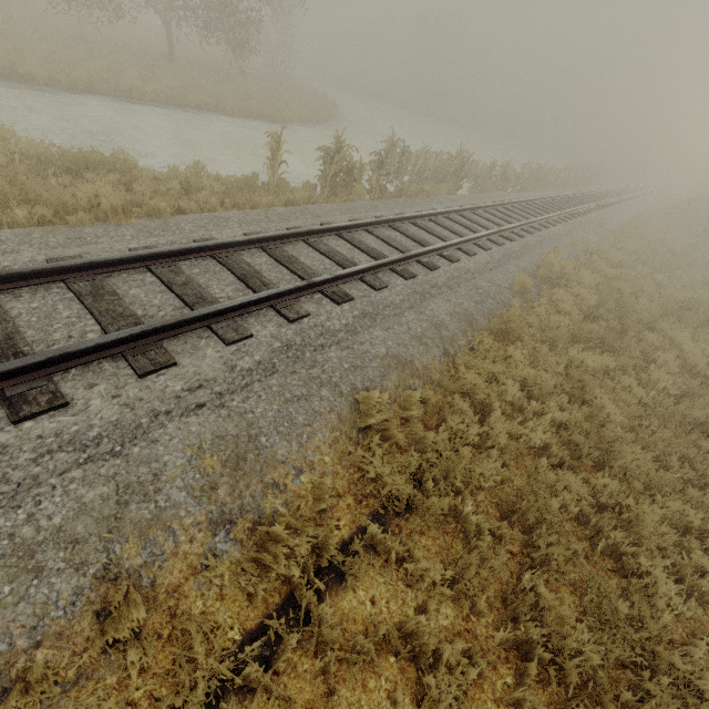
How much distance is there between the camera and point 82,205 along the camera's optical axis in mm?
6266

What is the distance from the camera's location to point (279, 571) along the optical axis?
2924mm

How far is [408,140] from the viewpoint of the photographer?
28.9 m

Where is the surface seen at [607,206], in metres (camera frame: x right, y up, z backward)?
(16.51, 9.65, -23.12)

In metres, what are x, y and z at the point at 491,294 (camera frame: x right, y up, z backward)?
(3.09, 1.36, -8.00)

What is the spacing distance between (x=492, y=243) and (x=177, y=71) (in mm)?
21832

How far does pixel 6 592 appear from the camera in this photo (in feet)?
7.54

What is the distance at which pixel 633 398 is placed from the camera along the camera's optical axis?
21.5 feet

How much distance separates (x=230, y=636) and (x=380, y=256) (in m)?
6.46

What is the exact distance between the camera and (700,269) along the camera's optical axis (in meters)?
16.7

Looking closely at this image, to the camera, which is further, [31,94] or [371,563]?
[31,94]

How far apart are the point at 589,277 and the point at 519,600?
10412mm

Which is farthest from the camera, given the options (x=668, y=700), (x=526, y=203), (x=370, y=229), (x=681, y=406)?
(x=526, y=203)

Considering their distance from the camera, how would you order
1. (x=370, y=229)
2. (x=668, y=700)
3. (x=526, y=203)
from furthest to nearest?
(x=526, y=203), (x=370, y=229), (x=668, y=700)

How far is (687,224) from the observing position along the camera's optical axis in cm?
2936

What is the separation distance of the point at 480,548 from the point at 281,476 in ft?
7.41

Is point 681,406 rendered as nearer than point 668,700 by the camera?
No

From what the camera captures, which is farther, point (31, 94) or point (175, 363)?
point (31, 94)

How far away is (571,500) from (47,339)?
624cm

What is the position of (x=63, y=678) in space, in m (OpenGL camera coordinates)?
(-1.85, -2.06, -2.26)

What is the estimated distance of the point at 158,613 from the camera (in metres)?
2.53
